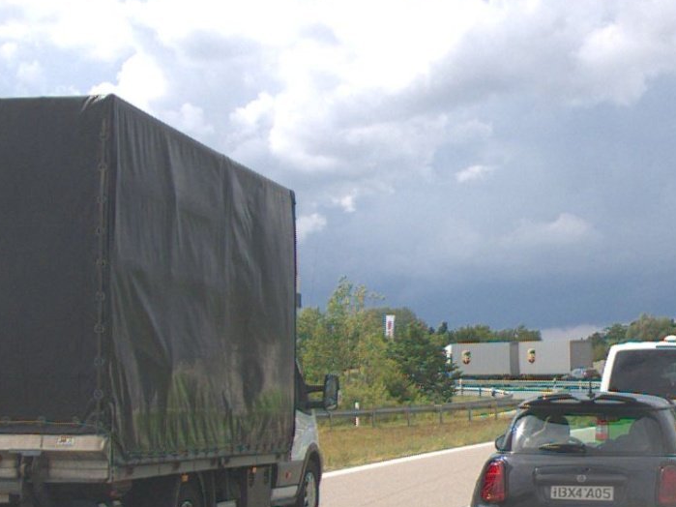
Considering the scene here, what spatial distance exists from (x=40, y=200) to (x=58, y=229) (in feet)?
0.70

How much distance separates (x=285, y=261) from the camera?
600 inches

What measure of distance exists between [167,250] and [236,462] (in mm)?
2426

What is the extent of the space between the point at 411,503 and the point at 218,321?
6948 millimetres

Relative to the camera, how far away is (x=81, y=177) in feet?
33.0

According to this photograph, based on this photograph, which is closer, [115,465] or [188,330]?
[115,465]

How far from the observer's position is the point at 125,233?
10697 mm

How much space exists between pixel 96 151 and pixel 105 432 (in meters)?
1.70

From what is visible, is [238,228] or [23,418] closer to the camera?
[23,418]

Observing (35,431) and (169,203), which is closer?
(35,431)

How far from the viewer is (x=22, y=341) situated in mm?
9972

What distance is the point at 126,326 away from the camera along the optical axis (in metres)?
10.6

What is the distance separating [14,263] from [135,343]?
1065mm

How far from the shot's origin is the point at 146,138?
36.0ft

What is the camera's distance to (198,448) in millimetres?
11905

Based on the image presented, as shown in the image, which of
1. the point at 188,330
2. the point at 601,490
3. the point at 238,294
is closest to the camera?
the point at 601,490

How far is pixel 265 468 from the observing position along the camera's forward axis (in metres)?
14.5

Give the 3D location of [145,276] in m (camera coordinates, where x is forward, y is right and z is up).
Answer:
(11.09, -1.32, -0.16)

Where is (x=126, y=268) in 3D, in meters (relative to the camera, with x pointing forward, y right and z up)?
(10.69, -1.40, -0.11)

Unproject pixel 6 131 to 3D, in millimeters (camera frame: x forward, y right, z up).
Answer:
(10203, -2063, 720)

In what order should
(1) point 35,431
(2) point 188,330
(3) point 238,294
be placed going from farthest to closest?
1. (3) point 238,294
2. (2) point 188,330
3. (1) point 35,431

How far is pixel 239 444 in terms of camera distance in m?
12.8

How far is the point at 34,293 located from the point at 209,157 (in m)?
2.55
